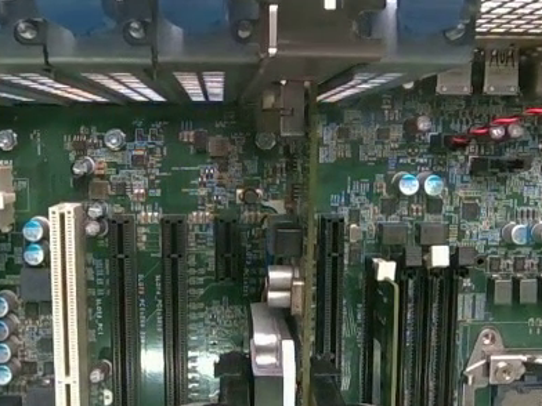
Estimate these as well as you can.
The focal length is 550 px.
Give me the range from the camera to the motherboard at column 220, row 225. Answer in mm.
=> approx. 212 millimetres
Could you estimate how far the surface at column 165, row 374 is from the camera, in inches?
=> approx. 8.6 inches
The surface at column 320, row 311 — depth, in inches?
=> approx. 8.6 inches
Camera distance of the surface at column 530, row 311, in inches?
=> approx. 9.1 inches
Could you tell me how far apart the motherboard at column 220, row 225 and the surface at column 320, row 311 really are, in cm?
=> approx. 5.3 centimetres
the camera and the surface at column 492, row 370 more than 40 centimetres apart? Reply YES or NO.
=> NO
